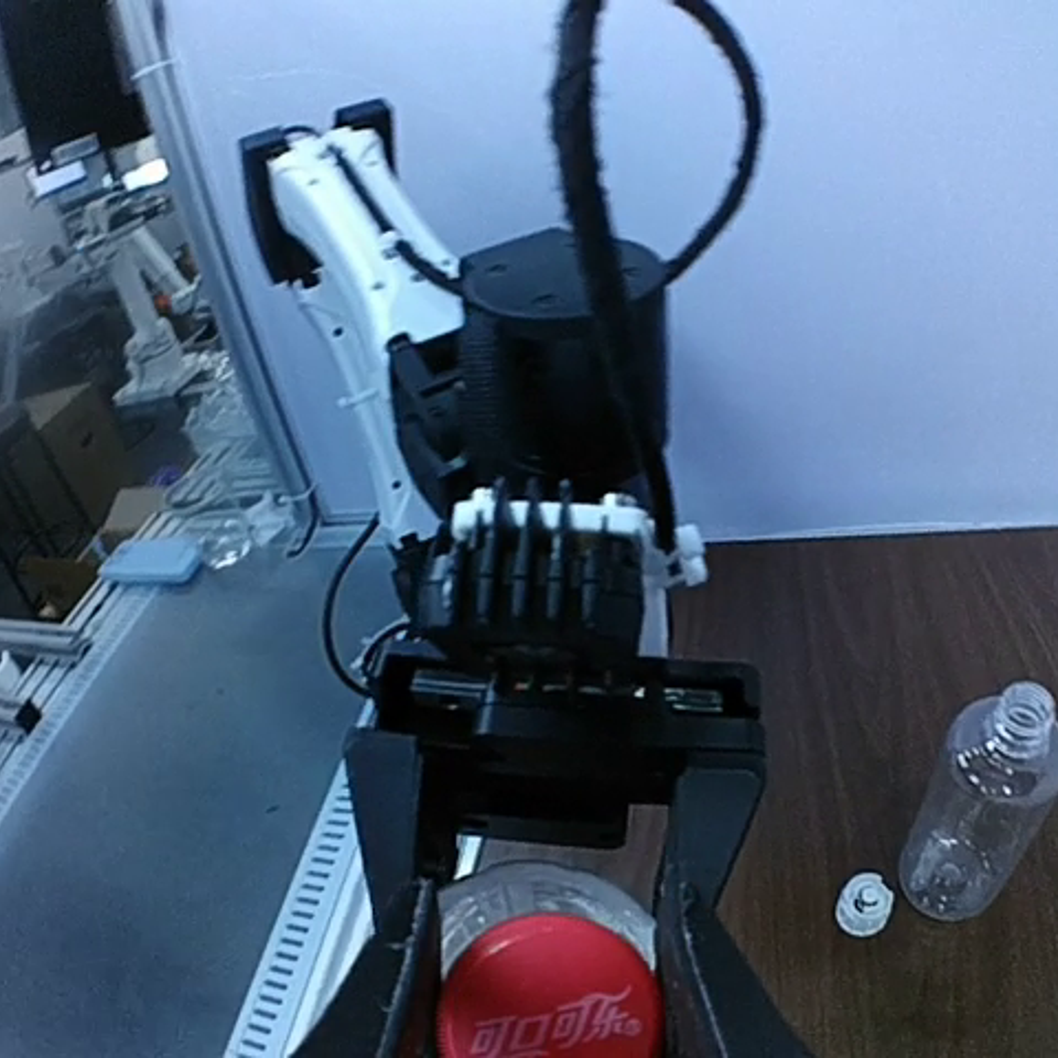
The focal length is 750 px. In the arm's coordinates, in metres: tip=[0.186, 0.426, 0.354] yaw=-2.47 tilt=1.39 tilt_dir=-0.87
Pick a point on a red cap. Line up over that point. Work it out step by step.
Red cap: pixel (547, 1017)
Going straight down, the gripper lands: below the picture
Error right in the picture ≈ 0.001 m
Error up in the picture ≈ -0.015 m (as if seen from straight overhead; perspective puts the point's pixel above the landing spot)
Picture right, in the arm's axes = (cos(yaw), sin(yaw)) = (cos(-2.47), sin(-2.47)) = (-0.783, -0.622)
Picture up, in the arm's axes = (-sin(yaw), cos(yaw)) = (0.622, -0.783)
Move = error right × picture right + error up × picture up = 0.001 × (-0.783, -0.622) + (-0.015) × (0.622, -0.783) = (-0.010, 0.011) m
Target = tip + move = (0.186, 0.426) + (-0.010, 0.011) = (0.176, 0.437) m
Distance to move = √((-0.010)² + 0.011²) = 0.015 m
Lined up before the move (within 0.02 m)? 0.015 < 0.02, so yes
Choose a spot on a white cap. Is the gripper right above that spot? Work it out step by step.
White cap: pixel (860, 900)
Going straight down, the gripper lands: below the picture
Error right in the picture ≈ 0.135 m
Error up in the picture ≈ 0.137 m
Picture right, in the arm's axes = (cos(yaw), sin(yaw)) = (cos(-2.47), sin(-2.47)) = (-0.783, -0.622)
Picture up, in the arm's axes = (-sin(yaw), cos(yaw)) = (0.622, -0.783)
Move = error right × picture right + error up × picture up = 0.135 × (-0.783, -0.622) + 0.137 × (0.622, -0.783) = (-0.020, -0.191) m
Target = tip + move = (0.186, 0.426) + (-0.020, -0.191) = (0.166, 0.235) m
Distance to move = √((-0.020)² + (-0.191)²) = 0.192 m
Lined up (within 0.02 m)? 0.192 ≥ 0.02, so no
